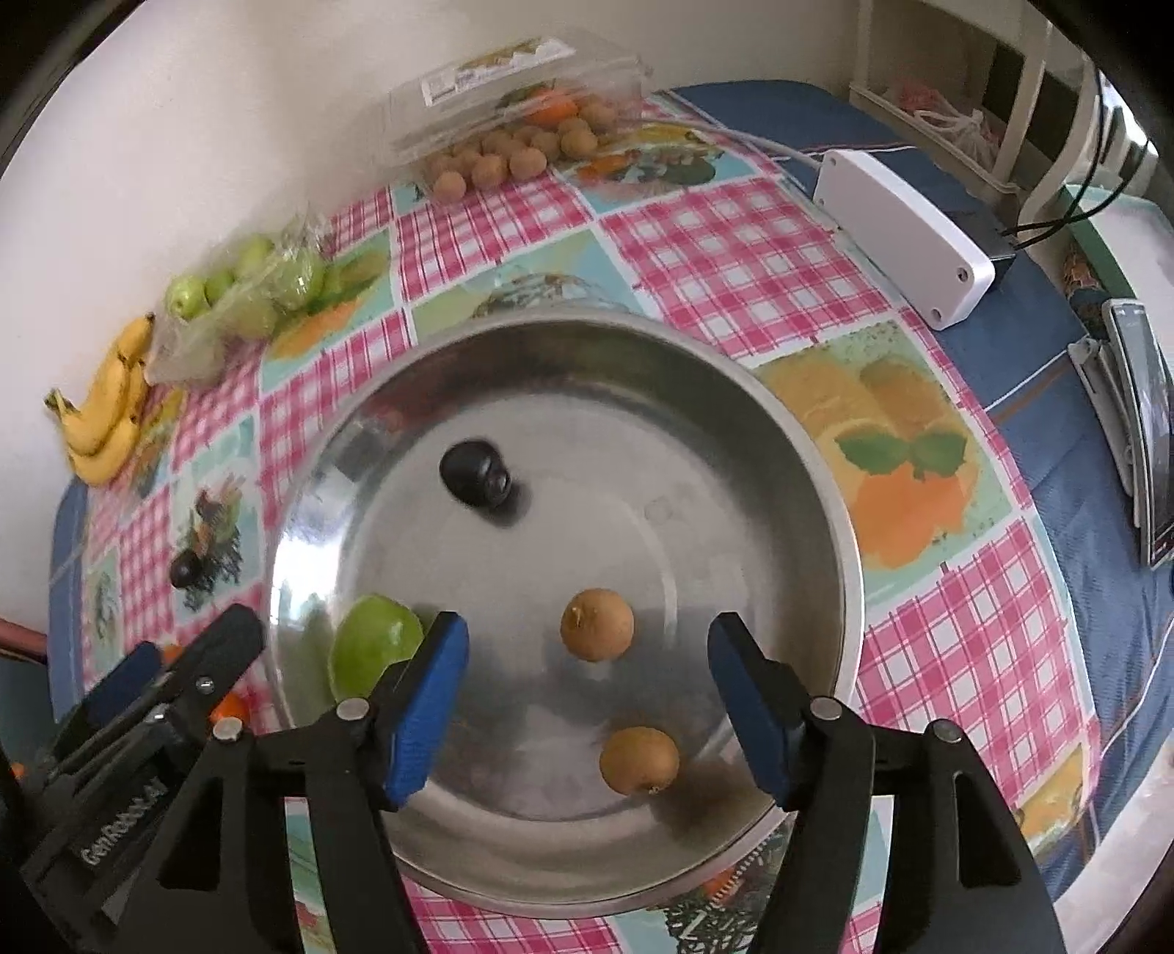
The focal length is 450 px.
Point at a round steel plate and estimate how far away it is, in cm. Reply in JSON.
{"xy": [771, 470], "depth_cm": 14.7}
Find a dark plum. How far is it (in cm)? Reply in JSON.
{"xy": [475, 470], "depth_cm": 16.4}
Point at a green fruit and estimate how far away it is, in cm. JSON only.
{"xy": [371, 646], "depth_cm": 14.4}
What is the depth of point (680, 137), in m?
0.25
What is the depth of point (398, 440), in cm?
19.1
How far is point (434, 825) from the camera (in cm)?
13.6
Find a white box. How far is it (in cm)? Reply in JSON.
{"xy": [903, 235], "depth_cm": 15.7}
